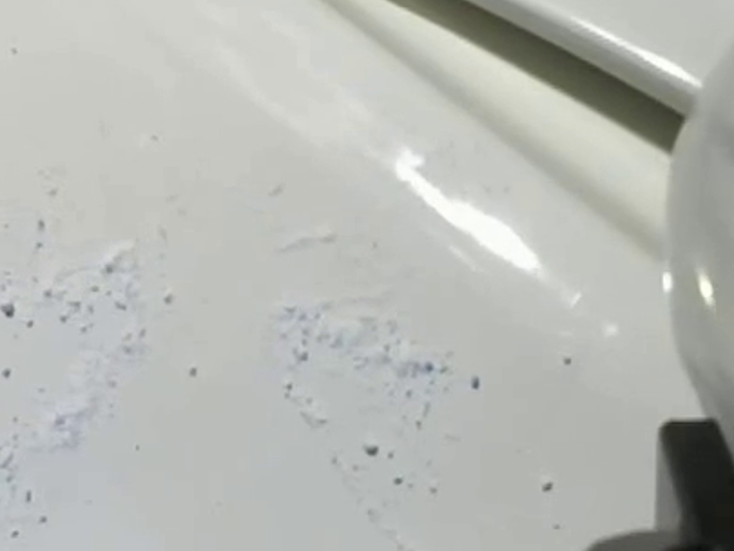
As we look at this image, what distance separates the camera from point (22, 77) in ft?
0.998

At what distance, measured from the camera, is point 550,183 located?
248mm

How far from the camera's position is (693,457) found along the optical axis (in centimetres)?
15.3

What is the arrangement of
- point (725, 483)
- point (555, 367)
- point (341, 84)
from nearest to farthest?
point (725, 483), point (555, 367), point (341, 84)

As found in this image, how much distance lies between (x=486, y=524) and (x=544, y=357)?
1.25 inches

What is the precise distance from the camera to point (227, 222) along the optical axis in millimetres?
273

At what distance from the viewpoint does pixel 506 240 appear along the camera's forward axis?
245 mm

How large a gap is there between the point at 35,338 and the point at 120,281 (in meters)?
0.024

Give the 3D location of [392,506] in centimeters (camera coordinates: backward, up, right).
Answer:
(-24.5, -4.3, 0.5)

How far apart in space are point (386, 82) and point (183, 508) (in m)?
0.093

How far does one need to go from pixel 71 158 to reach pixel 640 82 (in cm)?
12.1

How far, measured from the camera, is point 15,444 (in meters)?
0.289

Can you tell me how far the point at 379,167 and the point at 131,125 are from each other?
0.194 feet

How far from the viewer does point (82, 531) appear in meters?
0.277

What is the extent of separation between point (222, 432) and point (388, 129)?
0.222 ft

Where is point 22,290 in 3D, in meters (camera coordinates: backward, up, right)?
(-0.294, -0.004, -0.072)

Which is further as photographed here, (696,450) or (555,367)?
(555,367)

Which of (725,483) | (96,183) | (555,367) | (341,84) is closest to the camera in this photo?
(725,483)

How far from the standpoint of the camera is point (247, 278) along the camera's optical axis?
10.56 inches

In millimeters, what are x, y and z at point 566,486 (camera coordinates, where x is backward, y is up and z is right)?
(-230, -37, 35)

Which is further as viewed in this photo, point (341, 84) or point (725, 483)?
point (341, 84)

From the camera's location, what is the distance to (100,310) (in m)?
0.284

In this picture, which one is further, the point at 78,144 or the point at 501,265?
the point at 78,144
